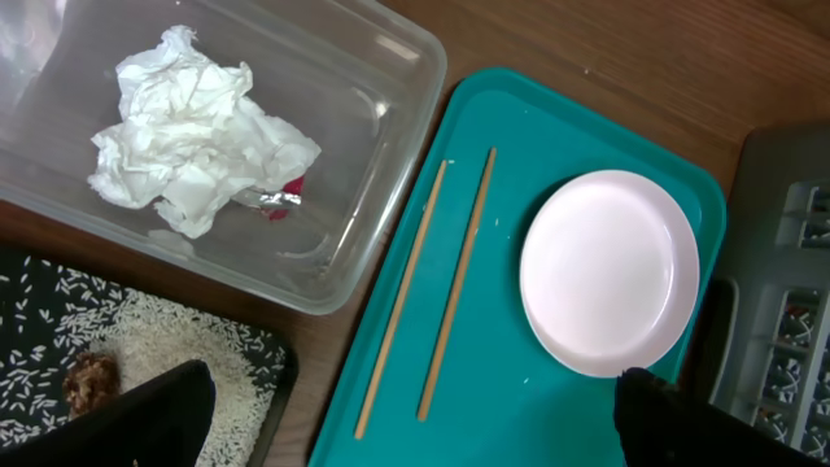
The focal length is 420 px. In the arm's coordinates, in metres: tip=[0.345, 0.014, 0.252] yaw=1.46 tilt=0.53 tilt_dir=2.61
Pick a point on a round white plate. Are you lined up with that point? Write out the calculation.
Round white plate: at (610, 273)
Spot straight below the gripper: (343, 285)
Gap right in the picture ≈ 0.248 m
Gap up in the picture ≈ 0.006 m
Picture right, in the arm's axes = (cos(yaw), sin(yaw)) = (cos(1.46), sin(1.46)) = (0.111, 0.994)
Picture up, in the arm's axes = (-sin(yaw), cos(yaw)) = (-0.994, 0.111)
Move = gap right × picture right + gap up × picture up = 0.248 × (0.111, 0.994) + 0.006 × (-0.994, 0.111) = (0.022, 0.247) m
Target = tip + move = (0.345, 0.014) + (0.022, 0.247) = (0.367, 0.261) m
Distance to move = √(0.022² + 0.247²) = 0.248 m
Lined up (within 0.02 m)? 0.248 ≥ 0.02, so no
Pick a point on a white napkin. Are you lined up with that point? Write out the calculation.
White napkin: at (197, 147)
Spot straight below the gripper: (343, 285)
Gap right in the picture ≈ -0.097 m
Gap up in the picture ≈ 0.092 m
Picture right, in the arm's axes = (cos(yaw), sin(yaw)) = (cos(1.46), sin(1.46)) = (0.111, 0.994)
Picture up, in the arm's axes = (-sin(yaw), cos(yaw)) = (-0.994, 0.111)
Move = gap right × picture right + gap up × picture up = -0.097 × (0.111, 0.994) + 0.092 × (-0.994, 0.111) = (-0.102, -0.086) m
Target = tip + move = (0.345, 0.014) + (-0.102, -0.086) = (0.243, -0.072) m
Distance to move = √((-0.102)² + (-0.086)²) = 0.133 m
Lined up (within 0.02 m)? 0.133 ≥ 0.02, so no
